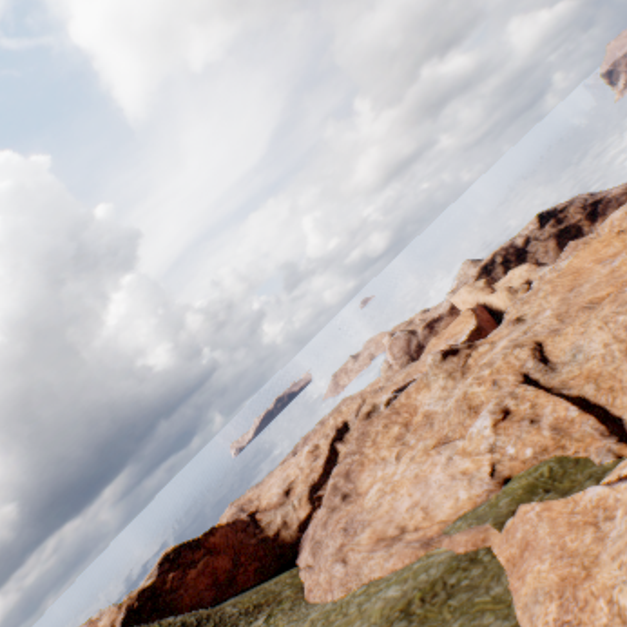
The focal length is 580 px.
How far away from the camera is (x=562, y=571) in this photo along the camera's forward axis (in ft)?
69.0

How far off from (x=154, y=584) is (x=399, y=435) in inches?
1049

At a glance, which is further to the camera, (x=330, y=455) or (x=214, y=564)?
(x=330, y=455)

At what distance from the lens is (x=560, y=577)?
2082cm

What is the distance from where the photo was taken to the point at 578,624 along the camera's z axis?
18931mm

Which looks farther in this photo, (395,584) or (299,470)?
(299,470)

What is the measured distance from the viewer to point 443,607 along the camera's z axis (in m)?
24.9

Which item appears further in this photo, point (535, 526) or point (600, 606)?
point (535, 526)

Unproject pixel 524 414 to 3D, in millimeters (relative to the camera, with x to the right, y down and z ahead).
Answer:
(12850, 6206, 39207)

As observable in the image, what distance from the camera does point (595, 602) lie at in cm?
1881

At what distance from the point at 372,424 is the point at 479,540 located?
3551 cm

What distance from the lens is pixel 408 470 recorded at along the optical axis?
149 ft

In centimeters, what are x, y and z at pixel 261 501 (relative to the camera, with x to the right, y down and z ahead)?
(-757, 2525, 7985)

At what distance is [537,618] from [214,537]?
45.9 m

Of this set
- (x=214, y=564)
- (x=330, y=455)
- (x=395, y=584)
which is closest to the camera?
(x=395, y=584)

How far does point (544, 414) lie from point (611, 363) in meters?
5.06

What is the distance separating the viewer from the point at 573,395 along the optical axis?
125 feet

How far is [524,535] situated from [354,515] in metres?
21.9

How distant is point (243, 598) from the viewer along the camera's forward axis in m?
46.3

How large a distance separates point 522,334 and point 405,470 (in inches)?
628

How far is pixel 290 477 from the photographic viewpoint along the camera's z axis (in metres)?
80.6

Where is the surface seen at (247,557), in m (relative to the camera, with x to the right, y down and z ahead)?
(-7.11, 24.47, 59.61)

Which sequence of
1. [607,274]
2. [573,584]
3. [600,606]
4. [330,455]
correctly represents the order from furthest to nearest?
[330,455] → [607,274] → [573,584] → [600,606]
